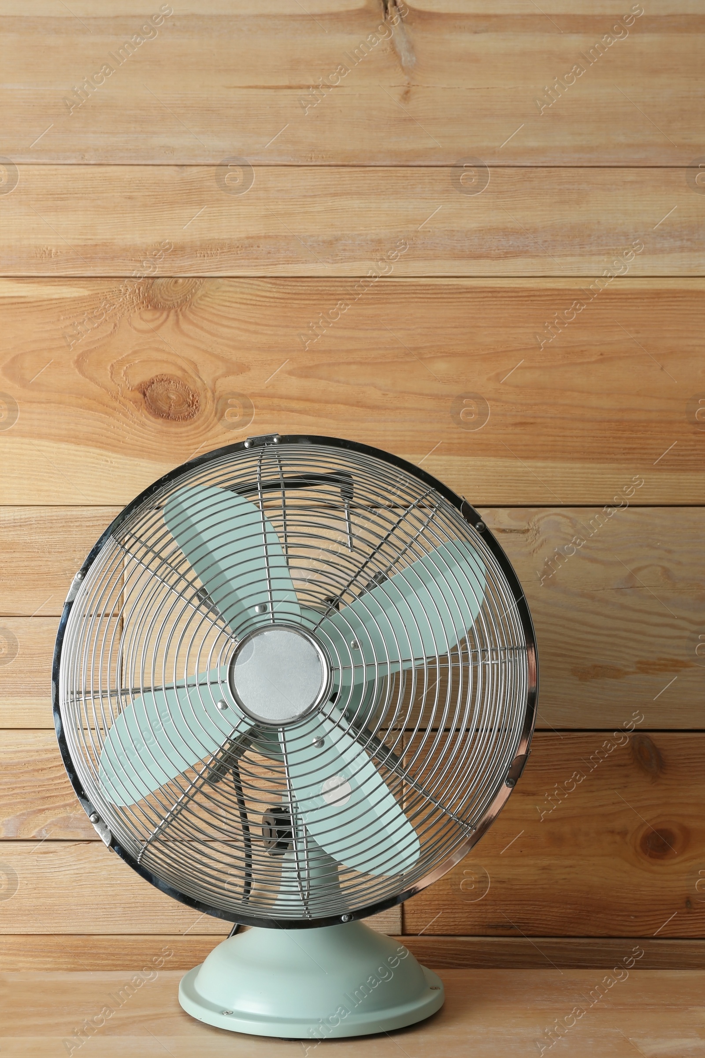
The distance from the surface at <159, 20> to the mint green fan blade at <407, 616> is 605 mm.
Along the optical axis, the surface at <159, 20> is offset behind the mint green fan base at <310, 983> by 258 mm.
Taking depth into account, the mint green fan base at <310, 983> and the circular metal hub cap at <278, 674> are 216 mm apart.
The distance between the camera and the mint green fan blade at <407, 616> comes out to 907 mm.
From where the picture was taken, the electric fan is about 866 mm away.
